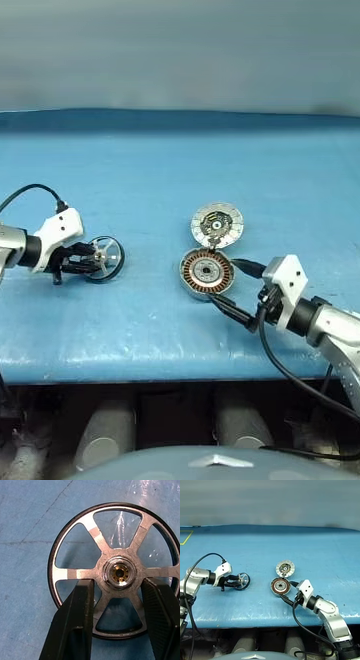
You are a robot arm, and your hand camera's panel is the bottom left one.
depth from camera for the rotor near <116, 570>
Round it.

about 10 centimeters

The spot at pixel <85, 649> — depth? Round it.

about 7 centimeters

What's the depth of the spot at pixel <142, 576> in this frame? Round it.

about 10 centimeters

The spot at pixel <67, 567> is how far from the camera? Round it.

about 13 centimeters

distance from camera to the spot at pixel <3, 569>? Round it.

about 14 centimeters

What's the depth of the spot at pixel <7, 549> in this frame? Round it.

about 14 centimeters

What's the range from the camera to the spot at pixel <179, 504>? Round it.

about 14 centimeters

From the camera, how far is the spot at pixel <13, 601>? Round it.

about 13 centimeters

